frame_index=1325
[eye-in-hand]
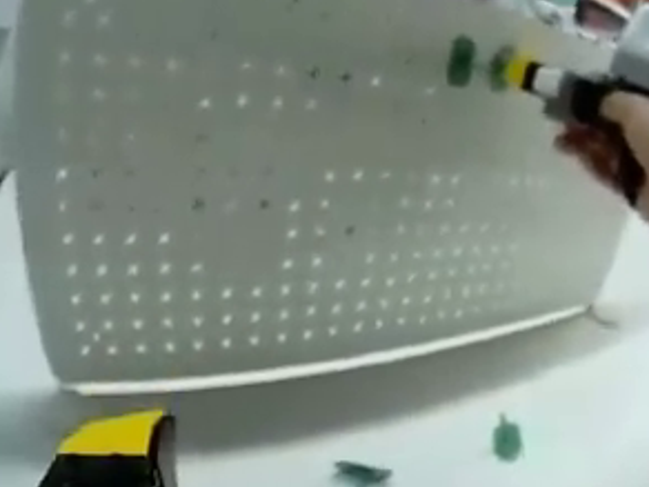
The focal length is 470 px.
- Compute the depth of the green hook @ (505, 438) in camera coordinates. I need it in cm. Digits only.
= 39.0
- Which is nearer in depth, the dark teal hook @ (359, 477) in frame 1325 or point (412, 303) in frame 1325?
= dark teal hook @ (359, 477) in frame 1325
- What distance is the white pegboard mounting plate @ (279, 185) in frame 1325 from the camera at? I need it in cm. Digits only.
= 36.1
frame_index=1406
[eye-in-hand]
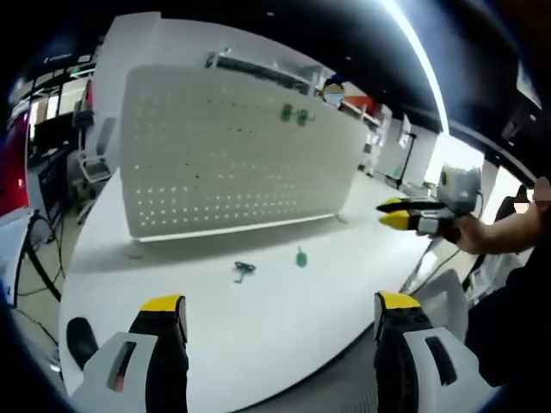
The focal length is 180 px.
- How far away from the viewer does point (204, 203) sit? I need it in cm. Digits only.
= 38.8
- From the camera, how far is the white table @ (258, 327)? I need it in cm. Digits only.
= 25.6
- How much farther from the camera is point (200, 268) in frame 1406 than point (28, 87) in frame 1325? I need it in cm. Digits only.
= 7.7
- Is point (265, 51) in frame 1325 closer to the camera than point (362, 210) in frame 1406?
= yes
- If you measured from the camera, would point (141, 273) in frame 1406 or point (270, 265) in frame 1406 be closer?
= point (141, 273) in frame 1406
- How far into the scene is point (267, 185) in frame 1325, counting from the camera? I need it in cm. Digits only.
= 35.7
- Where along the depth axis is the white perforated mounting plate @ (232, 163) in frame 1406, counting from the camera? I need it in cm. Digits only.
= 37.7
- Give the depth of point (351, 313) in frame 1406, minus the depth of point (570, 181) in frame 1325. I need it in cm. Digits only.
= -17.6
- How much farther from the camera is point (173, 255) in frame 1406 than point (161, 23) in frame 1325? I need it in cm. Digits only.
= 6.4
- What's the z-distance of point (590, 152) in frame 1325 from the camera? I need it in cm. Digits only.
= 30.8
